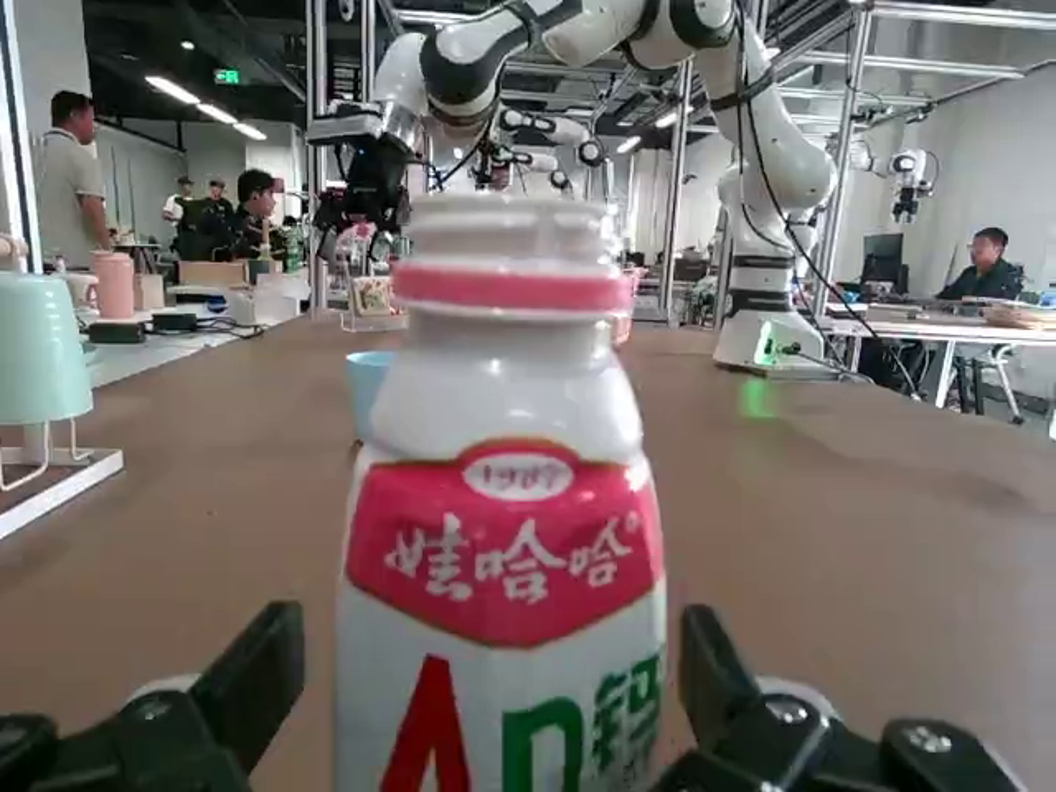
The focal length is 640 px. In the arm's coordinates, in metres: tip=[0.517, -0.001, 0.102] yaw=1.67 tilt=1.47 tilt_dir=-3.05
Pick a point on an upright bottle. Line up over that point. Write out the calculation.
Upright bottle: at (505, 546)
Where the gripper would land: below the picture
Error right in the picture ≈ 0.003 m
Error up in the picture ≈ -0.058 m (measured in the arm's xy plane; from this camera angle, the point appears above the landing spot)
Picture right, in the arm's axes = (cos(yaw), sin(yaw)) = (cos(1.67), sin(1.67)) = (-0.099, 0.995)
Picture up, in the arm's axes = (-sin(yaw), cos(yaw)) = (-0.995, -0.099)
Move = error right × picture right + error up × picture up = 0.003 × (-0.099, 0.995) + (-0.058) × (-0.995, -0.099) = (0.057, 0.009) m
Target = tip + move = (0.517, -0.001) + (0.057, 0.009) = (0.574, 0.008) m
Length of the move = √(0.057² + 0.009²) = 0.058 m
Already lined up (within 0.02 m)? 0.058 ≥ 0.02, so no
